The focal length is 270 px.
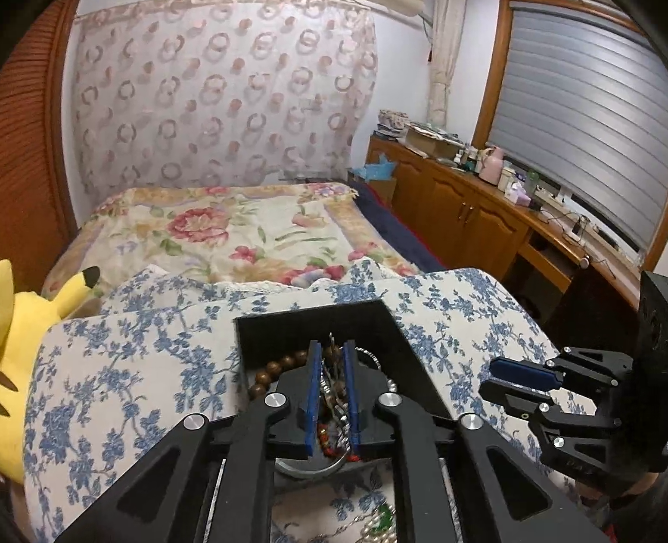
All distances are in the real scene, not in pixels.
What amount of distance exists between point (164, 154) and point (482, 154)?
7.113ft

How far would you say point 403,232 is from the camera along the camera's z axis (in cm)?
111.4

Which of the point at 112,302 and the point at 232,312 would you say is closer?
the point at 232,312

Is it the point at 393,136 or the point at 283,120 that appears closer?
the point at 283,120

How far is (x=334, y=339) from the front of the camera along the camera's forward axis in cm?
23.3

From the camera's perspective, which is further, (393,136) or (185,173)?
(393,136)

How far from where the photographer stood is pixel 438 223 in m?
1.57

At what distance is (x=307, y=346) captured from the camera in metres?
0.23

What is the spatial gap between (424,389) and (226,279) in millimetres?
632

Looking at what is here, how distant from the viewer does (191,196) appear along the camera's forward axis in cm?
109.4

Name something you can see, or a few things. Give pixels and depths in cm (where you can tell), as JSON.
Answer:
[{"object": "box", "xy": [397, 354], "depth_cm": 21.0}, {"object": "yellow plush toy", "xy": [15, 347]}]

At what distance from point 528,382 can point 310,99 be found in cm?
207.5

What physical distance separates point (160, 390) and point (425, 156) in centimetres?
181.8

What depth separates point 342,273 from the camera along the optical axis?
2.482 ft

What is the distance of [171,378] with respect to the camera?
0.623 feet

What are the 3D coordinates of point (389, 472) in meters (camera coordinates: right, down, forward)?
(0.043, 0.156, 0.160)

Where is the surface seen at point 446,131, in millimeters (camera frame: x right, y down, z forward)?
(899, -1132, 1782)

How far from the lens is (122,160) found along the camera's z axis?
4.340ft
